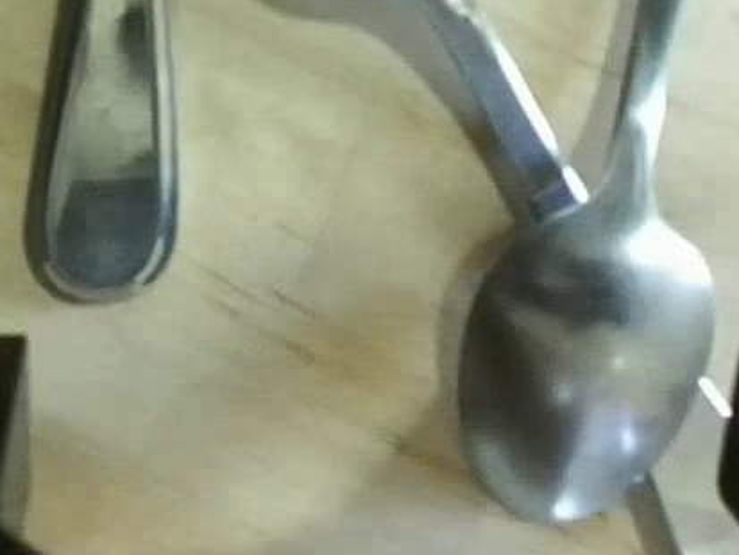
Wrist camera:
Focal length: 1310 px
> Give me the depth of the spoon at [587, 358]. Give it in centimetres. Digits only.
21.1
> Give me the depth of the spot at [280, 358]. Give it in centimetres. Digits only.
21.1
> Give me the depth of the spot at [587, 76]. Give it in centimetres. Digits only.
20.5
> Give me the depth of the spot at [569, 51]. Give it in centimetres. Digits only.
20.4
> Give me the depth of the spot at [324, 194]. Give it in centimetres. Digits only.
20.6
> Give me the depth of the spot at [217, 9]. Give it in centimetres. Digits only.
19.7
